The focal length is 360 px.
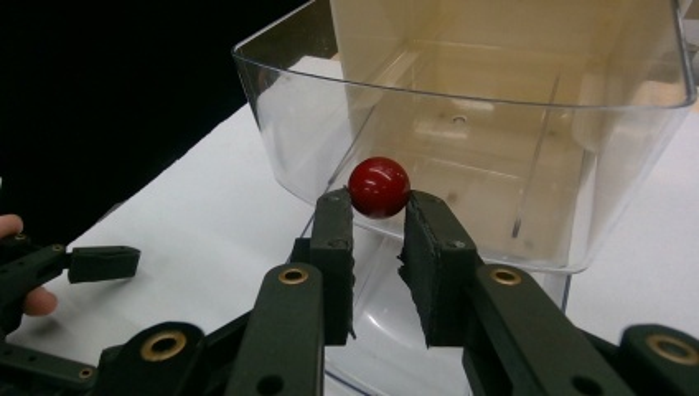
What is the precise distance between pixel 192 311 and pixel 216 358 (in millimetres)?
206

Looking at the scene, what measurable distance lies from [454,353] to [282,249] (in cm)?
13.8

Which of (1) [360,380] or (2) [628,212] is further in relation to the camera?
(2) [628,212]

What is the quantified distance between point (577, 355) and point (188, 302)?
0.25 meters

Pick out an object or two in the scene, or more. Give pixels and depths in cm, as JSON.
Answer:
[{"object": "small red ball knob", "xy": [378, 187], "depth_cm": 10.1}]

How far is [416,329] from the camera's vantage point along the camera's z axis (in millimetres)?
214

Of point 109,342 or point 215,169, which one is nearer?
point 109,342

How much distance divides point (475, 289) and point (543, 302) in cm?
1.2

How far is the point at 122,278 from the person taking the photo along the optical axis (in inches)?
10.13

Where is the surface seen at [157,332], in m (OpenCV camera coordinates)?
(-0.031, 0.022, 0.058)

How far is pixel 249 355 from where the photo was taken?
5.0 cm

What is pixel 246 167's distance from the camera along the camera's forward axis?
13.60 inches

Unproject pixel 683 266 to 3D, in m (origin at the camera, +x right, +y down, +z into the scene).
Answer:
(0.204, 0.042, 0.218)

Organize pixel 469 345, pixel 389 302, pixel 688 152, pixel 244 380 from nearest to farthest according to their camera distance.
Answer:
pixel 244 380
pixel 469 345
pixel 389 302
pixel 688 152

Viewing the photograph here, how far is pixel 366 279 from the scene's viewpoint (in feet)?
0.80

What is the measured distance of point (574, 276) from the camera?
223mm

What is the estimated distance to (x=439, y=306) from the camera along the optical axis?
0.249 ft

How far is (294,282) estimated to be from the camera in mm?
67
